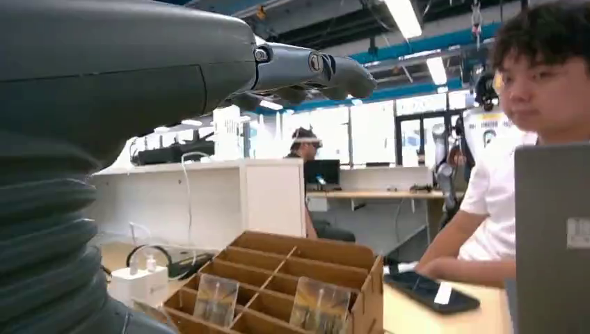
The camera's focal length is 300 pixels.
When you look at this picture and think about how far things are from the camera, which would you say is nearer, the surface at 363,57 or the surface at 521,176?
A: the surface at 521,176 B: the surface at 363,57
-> A
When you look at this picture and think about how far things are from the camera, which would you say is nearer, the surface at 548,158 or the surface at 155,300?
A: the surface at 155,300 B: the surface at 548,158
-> B
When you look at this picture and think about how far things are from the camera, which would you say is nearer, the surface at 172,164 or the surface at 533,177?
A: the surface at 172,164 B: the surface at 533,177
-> B
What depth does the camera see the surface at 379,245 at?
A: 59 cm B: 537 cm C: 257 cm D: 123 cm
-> C
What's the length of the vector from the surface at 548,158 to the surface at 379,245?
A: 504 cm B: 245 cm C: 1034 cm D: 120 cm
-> B
